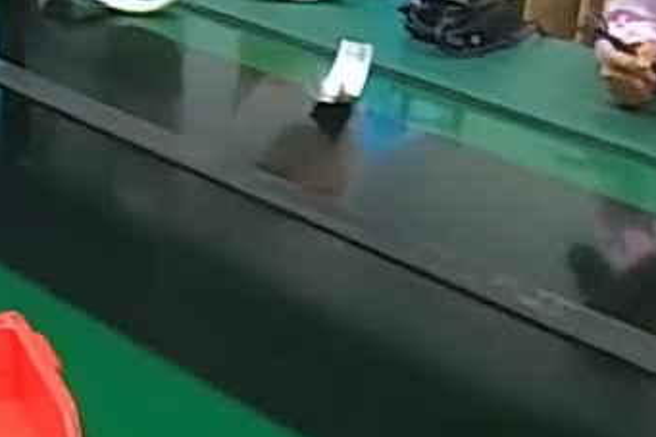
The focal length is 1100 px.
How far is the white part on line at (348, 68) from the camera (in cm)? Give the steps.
Edge pixels: (355, 41), (335, 104)
Real span: about 8.6 cm
Span in pixels = sqrt((355 - 335)^2 + (104 - 41)^2) = 66 px
Depth = focal length * real span / span in pixels = 1100 * 8.6 / 66 = 143.3 cm
